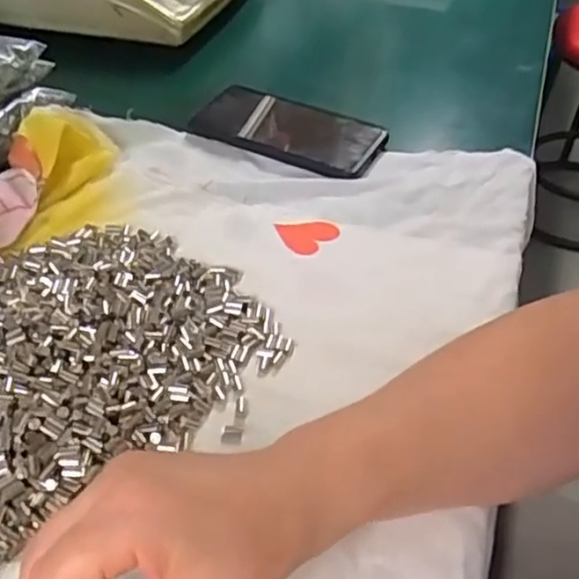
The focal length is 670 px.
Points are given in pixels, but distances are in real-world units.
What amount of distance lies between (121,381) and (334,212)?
21.5cm

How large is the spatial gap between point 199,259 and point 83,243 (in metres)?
0.09

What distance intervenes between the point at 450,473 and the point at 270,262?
22.5 centimetres

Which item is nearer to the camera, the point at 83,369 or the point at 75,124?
the point at 83,369

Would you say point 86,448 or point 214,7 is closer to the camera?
point 86,448

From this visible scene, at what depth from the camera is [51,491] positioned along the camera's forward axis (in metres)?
0.33

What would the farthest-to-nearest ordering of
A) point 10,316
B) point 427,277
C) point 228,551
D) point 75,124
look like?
point 75,124 → point 427,277 → point 10,316 → point 228,551

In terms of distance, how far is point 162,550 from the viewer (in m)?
0.22

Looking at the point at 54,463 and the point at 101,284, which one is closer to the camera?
the point at 54,463

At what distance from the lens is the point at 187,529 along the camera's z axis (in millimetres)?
225

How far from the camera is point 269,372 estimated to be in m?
0.40

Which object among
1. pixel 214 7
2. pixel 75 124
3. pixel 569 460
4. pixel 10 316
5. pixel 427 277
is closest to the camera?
pixel 569 460

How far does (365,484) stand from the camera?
0.874 feet

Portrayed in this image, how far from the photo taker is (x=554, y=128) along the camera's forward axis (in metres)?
1.79

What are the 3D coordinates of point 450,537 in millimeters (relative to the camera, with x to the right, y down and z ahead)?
(75, 116, 317)

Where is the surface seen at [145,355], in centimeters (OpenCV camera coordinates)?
(-8.5, 3.9, 39.4)

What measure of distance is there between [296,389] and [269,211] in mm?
173

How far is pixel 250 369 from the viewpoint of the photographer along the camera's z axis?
39.8 centimetres

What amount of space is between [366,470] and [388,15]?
2.385 ft

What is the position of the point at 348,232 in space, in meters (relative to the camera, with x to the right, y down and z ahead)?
(0.042, -0.041, 0.488)

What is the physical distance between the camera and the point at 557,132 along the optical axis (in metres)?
1.79

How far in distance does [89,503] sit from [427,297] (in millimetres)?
272

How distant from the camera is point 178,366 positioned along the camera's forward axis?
0.39 meters
